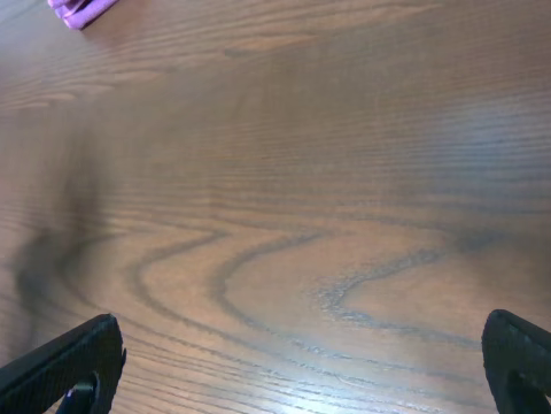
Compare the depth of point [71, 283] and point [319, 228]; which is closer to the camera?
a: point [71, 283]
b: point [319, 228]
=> b
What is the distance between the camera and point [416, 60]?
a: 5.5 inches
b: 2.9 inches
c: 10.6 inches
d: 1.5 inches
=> c
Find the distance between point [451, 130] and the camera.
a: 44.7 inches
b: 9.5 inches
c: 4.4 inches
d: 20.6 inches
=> b
